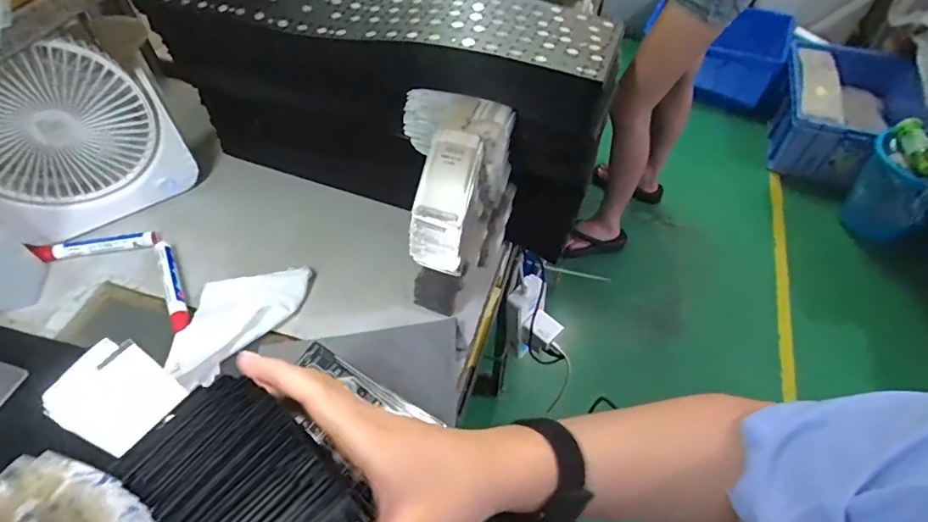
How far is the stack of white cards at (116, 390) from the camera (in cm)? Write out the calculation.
Opposite edges: (69, 432), (149, 355)
Real span across the line of sight ≈ 7.5 cm
Span in pixels = √((149 - 69)² + (432 - 355)²) = 111 px
Focal length ≈ 490 px
Depth = focal length · real span / span in pixels = 490 · 7.5 / 111 = 33.1 cm
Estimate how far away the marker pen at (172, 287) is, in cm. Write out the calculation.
Opposite edges: (161, 241), (183, 329)
Real span across the line of sight ≈ 9.1 cm
Span in pixels = √((183 - 161)² + (329 - 241)²) = 91 px
Depth = focal length · real span / span in pixels = 490 · 9.1 / 91 = 49.0 cm
